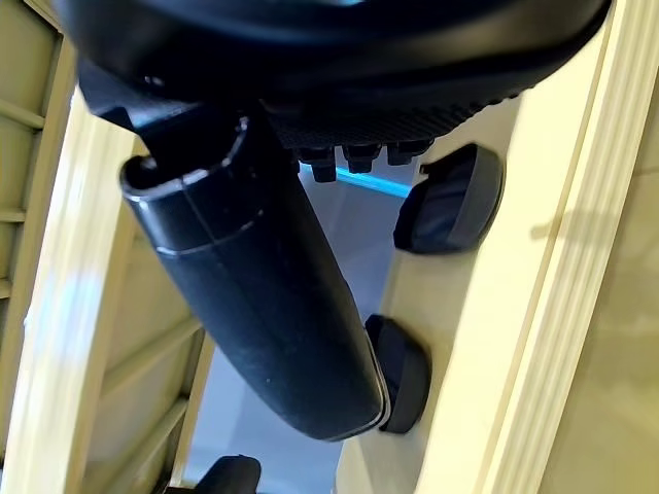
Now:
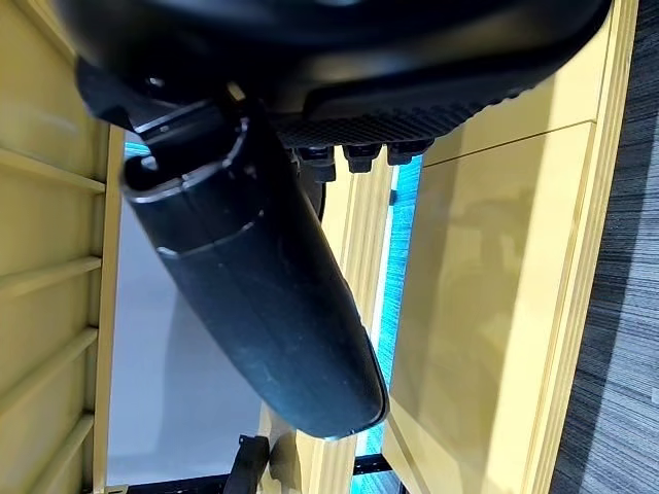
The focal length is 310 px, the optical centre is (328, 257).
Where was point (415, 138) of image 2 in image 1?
on the gripper
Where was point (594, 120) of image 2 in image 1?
out of view
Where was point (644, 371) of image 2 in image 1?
out of view
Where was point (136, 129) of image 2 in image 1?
on the gripper
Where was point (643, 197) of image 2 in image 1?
out of view
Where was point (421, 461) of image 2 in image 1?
out of view
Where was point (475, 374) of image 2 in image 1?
out of view
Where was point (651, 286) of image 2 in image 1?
out of view
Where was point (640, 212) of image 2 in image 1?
out of view
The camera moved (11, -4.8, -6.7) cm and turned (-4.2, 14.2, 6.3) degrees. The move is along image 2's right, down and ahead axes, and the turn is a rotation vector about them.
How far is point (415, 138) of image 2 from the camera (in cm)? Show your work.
Match in image 1: it moves with the camera, so can't triangulate
Depth ≈ 7.9 cm
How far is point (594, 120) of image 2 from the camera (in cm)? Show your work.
Match in image 1: out of view, so can't triangulate
Depth ≈ 46.9 cm
